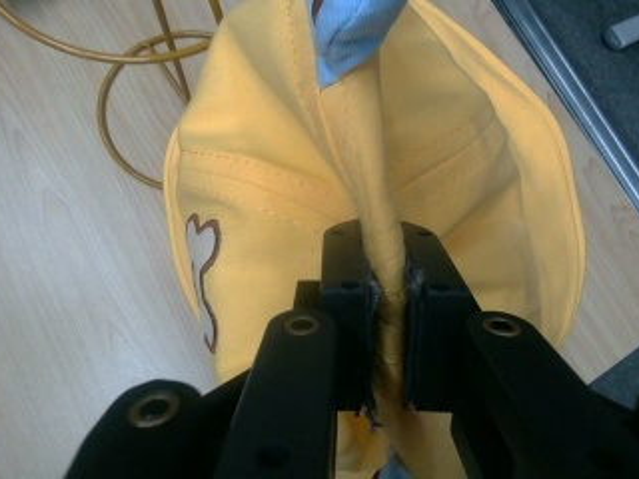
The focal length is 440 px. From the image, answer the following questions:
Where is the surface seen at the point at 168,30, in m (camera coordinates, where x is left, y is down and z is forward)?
(0.143, -0.198, 0.414)

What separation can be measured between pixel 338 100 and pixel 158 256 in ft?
1.02

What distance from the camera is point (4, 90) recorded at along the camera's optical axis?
1.254 ft

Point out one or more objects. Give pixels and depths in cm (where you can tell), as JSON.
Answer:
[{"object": "metal rail", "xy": [600, 150]}, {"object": "hat", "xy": [360, 188], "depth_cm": 9.3}]

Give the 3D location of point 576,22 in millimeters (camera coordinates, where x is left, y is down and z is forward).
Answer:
(-752, -635, 1238)

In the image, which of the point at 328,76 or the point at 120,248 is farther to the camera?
the point at 120,248

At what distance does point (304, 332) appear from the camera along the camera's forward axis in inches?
2.80

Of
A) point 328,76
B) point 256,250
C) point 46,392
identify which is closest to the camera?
point 328,76

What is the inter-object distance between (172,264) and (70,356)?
10.2 cm

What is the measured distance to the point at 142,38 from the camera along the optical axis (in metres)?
0.42

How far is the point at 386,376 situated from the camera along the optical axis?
89 millimetres

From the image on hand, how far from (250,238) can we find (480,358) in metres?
0.08

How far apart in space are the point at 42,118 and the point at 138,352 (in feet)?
0.72

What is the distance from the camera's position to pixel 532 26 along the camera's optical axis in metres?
1.22

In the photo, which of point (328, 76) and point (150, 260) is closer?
point (328, 76)

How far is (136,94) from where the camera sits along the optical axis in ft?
1.30

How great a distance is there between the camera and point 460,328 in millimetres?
76

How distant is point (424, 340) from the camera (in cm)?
7.9
